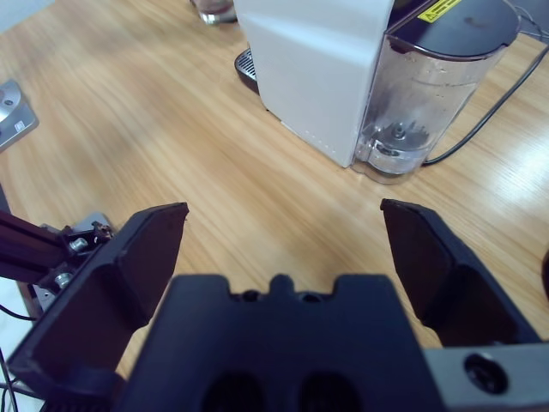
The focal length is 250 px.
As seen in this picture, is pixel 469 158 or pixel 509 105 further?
pixel 509 105

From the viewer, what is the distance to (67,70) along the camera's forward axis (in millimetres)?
492

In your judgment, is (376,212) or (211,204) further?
(211,204)

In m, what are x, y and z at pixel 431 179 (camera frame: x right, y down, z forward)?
(0.186, -0.047, 0.316)

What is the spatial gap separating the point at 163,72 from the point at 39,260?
370 mm

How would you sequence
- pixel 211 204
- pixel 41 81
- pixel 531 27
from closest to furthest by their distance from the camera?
pixel 211 204 → pixel 41 81 → pixel 531 27

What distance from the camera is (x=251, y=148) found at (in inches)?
14.33

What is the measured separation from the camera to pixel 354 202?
0.31m

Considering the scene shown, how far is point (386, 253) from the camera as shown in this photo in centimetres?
28.3

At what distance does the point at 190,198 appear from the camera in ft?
1.11

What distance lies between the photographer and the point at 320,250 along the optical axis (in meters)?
0.29

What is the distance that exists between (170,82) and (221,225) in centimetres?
29.8

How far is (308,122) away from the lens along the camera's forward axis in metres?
0.32

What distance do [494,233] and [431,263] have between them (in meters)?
0.28

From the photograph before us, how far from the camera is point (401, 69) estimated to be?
191 mm

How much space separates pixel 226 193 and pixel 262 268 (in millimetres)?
113

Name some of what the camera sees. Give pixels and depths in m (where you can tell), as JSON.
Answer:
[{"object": "yellow warning sticker", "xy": [443, 9]}, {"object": "coffee machine", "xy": [309, 69], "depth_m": 0.259}]

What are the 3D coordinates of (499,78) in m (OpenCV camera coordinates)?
(0.328, -0.209, 0.372)
